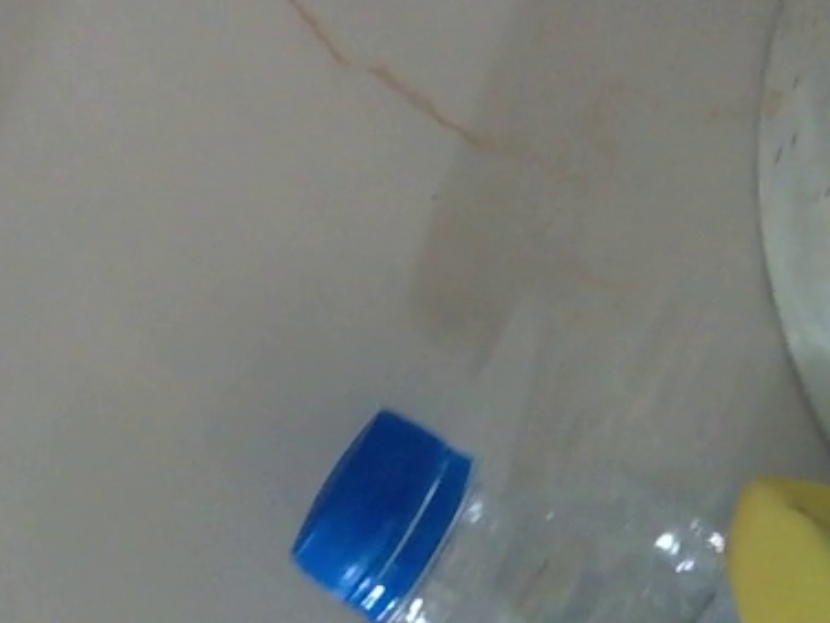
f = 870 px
In the wrist-mounted camera's picture, how far above or below the tool's aim does the blue-capped bottle seen at (x=573, y=610) appear? Roughly is fine. down: 67 millimetres
which way to nudge the arm for the blue-capped bottle seen at (x=573, y=610), left or right right
Determine if the end effector, advanced 16 millimetres along its pointing direction, would still be short of the blue-capped bottle seen at (x=573, y=610). True or false? true
